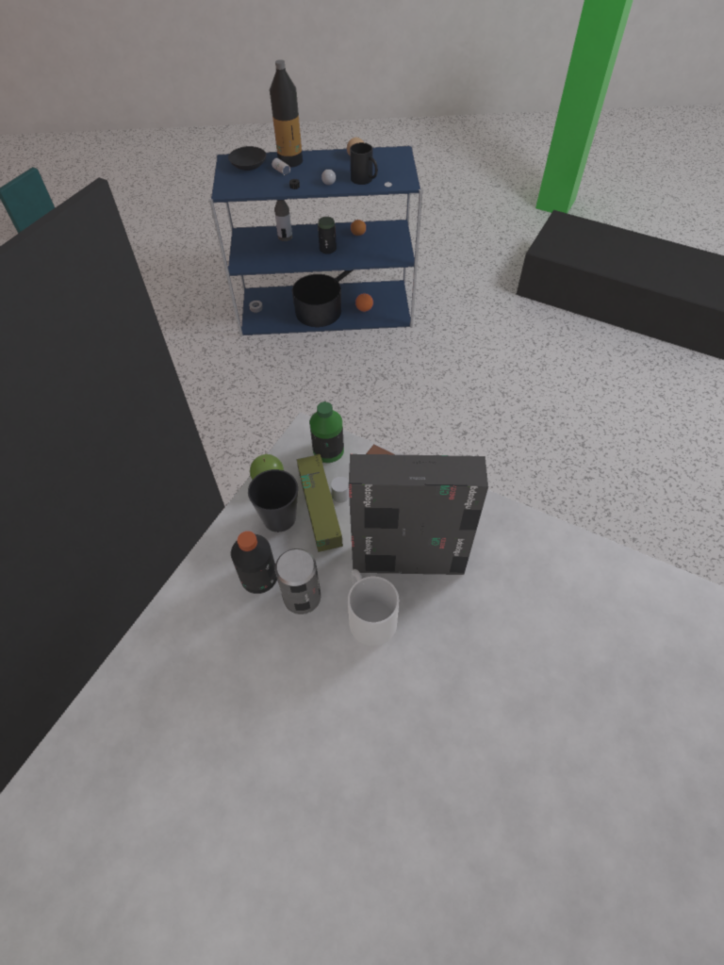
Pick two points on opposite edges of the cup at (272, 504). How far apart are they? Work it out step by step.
Physical span: about 11.2 cm
Edge pixels: (272, 469), (272, 531)
Span in the image = 531 - 469 = 62 px
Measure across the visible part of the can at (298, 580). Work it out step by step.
Physical span: about 6.3 cm
Edge pixels: (279, 584), (318, 578)
Span in the image = sqrt((318 - 279)^2 + (584 - 578)^2) = 39 px
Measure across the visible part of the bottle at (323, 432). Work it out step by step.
Physical span: about 6.3 cm
Edge pixels: (310, 433), (343, 431)
Span in the image = sqrt((343 - 310)^2 + (433 - 431)^2) = 33 px
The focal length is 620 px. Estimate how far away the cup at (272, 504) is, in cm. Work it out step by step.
Distance = focal length * physical span / span in the image = 620 * 11.2 / 62 = 112.0 cm
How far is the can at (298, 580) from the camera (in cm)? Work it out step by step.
Distance = focal length * physical span / span in the image = 620 * 6.3 / 39 = 100.2 cm
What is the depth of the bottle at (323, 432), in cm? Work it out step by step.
Distance = focal length * physical span / span in the image = 620 * 6.3 / 33 = 118.4 cm
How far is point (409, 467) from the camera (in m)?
0.891
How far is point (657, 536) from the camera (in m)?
1.975
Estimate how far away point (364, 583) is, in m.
1.003
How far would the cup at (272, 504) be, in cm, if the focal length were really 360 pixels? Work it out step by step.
Distance = focal length * physical span / span in the image = 360 * 11.2 / 62 = 65.0 cm
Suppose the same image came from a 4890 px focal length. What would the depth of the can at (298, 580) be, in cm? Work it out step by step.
Distance = focal length * physical span / span in the image = 4890 * 6.3 / 39 = 789.9 cm
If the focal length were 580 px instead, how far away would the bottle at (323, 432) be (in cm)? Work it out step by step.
Distance = focal length * physical span / span in the image = 580 * 6.3 / 33 = 110.7 cm
